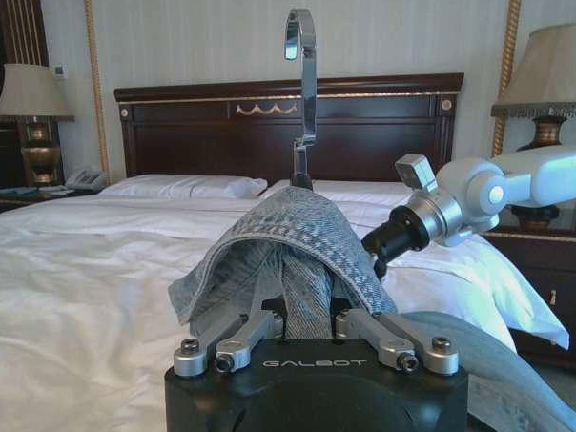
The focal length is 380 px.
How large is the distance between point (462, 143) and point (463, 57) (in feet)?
1.307

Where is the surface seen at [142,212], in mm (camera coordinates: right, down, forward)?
(-498, -13, 1280)

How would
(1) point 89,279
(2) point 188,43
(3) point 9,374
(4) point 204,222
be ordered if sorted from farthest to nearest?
1. (2) point 188,43
2. (4) point 204,222
3. (1) point 89,279
4. (3) point 9,374

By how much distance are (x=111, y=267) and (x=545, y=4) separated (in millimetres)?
2010

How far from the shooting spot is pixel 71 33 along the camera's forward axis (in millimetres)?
2379

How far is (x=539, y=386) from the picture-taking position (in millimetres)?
518

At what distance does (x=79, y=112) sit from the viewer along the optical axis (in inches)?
97.67

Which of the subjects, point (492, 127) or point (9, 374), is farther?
point (492, 127)

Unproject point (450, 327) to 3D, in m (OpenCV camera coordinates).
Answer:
(0.255, 0.175, 0.588)

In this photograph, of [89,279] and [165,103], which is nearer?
[89,279]

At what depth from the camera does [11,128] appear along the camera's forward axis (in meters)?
3.094

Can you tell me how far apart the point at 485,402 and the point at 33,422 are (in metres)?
0.523

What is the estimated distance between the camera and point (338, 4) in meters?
1.890

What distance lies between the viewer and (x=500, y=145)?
1.789 metres

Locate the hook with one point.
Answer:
(307, 72)

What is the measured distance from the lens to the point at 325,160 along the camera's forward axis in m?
2.048

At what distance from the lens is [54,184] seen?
2390mm

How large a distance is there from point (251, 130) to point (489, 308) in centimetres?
161.8

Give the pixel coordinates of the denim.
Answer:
(295, 235)
